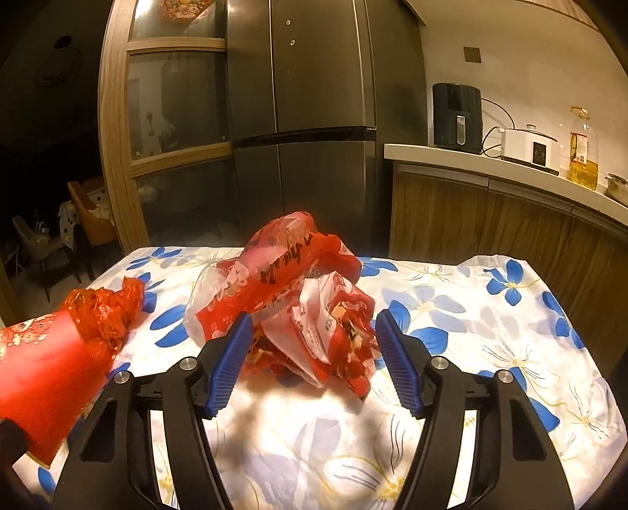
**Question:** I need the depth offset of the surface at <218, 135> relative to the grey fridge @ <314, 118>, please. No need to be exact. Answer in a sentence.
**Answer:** Seen from the camera, the surface at <218, 135> lies further off than the grey fridge @ <314, 118> by about 39 cm.

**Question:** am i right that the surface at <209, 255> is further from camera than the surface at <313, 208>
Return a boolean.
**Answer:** False

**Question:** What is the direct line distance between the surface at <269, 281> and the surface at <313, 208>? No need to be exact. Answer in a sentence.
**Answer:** The distance separating the surface at <269, 281> and the surface at <313, 208> is roughly 73 cm.

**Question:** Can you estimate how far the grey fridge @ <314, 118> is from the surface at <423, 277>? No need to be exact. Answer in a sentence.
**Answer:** The actual distance between the surface at <423, 277> and the grey fridge @ <314, 118> is close to 63 cm.

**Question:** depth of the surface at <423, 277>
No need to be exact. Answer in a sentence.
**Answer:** Along the camera's viewing axis, the surface at <423, 277> is 30 cm out.

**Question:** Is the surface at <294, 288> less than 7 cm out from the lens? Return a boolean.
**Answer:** False

